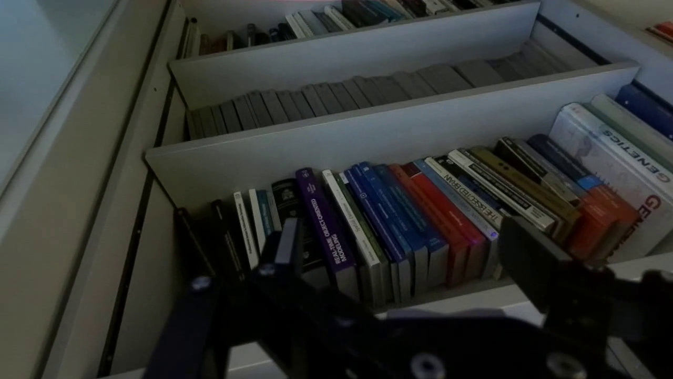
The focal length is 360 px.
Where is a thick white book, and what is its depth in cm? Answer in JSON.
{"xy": [624, 167], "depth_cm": 68.9}
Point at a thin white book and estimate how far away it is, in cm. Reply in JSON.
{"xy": [370, 269], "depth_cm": 64.1}
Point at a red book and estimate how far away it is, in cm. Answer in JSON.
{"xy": [438, 200], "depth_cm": 74.6}
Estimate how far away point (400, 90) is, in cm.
98.3
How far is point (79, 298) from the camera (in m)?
0.417
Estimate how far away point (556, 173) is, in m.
0.760
